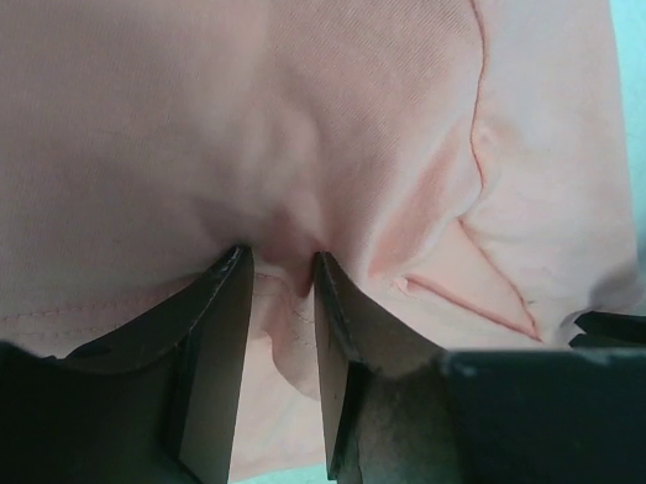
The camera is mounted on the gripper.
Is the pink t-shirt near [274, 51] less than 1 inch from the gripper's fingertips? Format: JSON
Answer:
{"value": false}
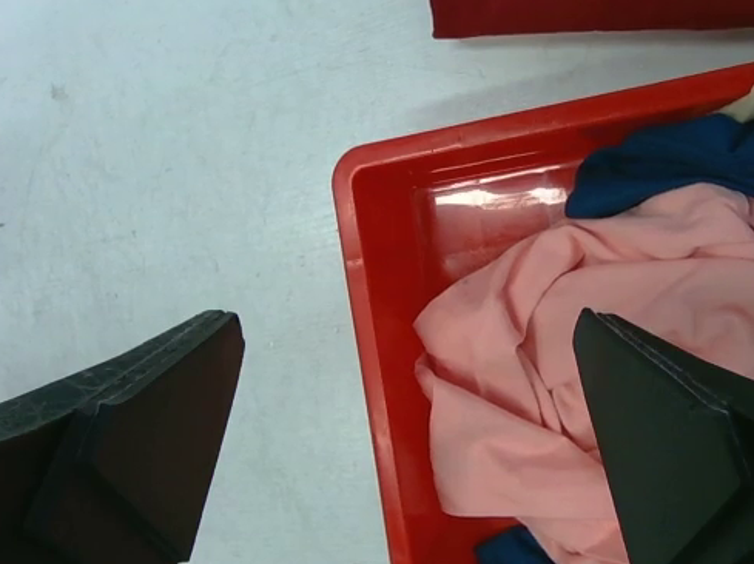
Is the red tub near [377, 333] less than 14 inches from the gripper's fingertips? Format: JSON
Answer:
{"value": true}
